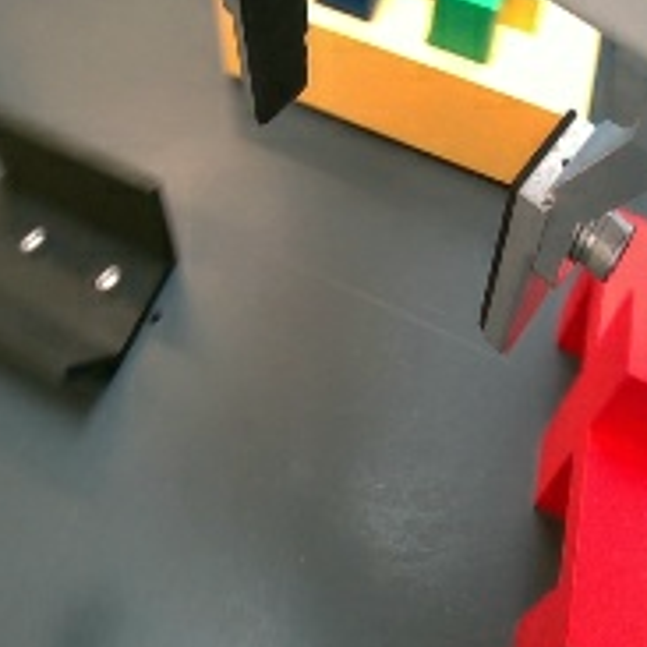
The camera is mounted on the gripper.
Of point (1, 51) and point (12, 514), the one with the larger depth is point (1, 51).
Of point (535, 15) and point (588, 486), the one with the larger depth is point (535, 15).
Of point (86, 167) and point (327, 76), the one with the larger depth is point (327, 76).
